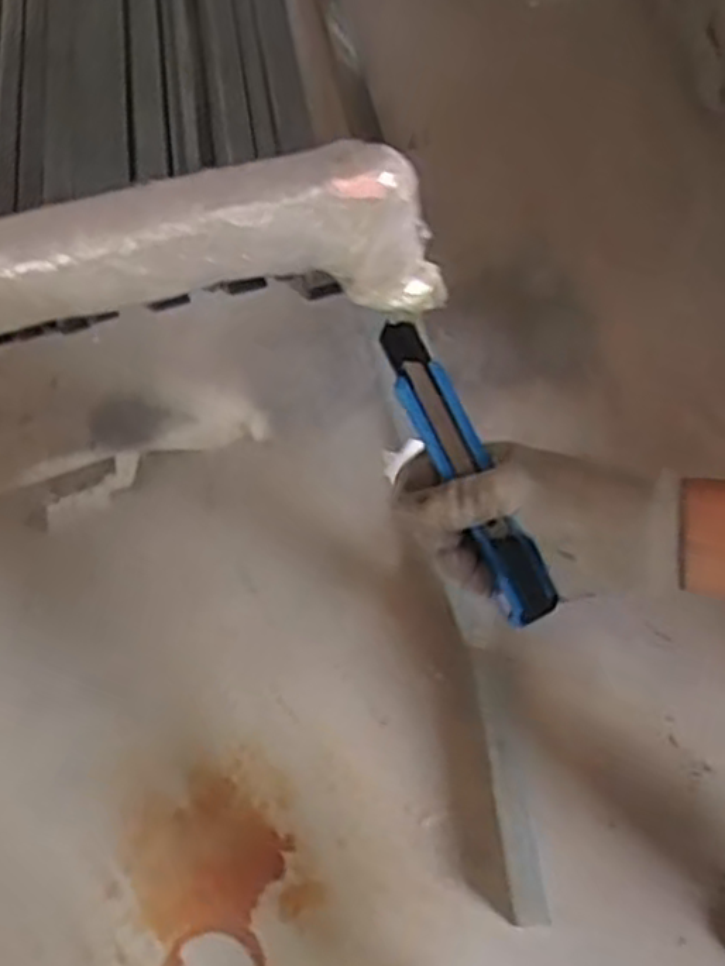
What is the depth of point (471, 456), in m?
0.463
